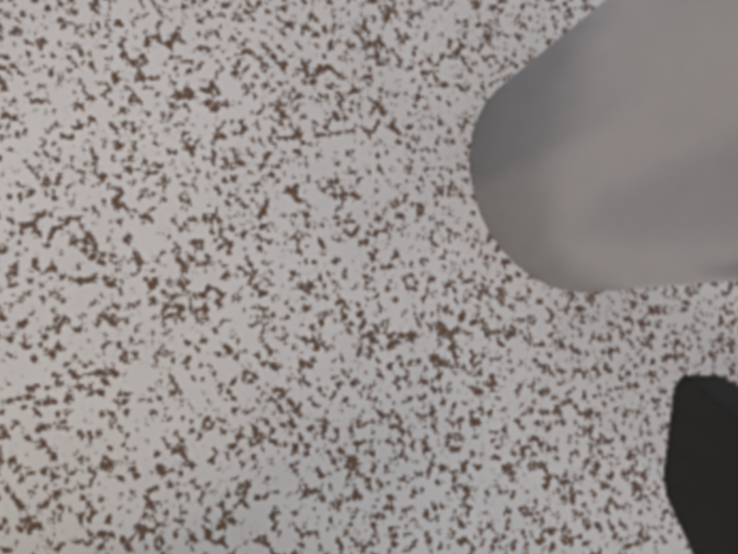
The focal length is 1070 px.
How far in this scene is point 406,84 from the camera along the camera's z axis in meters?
0.245

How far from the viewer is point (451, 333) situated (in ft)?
0.782

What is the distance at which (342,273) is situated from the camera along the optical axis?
0.228 m

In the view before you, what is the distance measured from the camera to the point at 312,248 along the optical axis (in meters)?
0.226

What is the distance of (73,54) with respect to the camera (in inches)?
8.22

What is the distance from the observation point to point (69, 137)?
0.206 meters

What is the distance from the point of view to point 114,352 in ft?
0.665

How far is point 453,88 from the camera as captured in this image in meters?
0.250

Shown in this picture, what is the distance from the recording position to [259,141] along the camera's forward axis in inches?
8.85
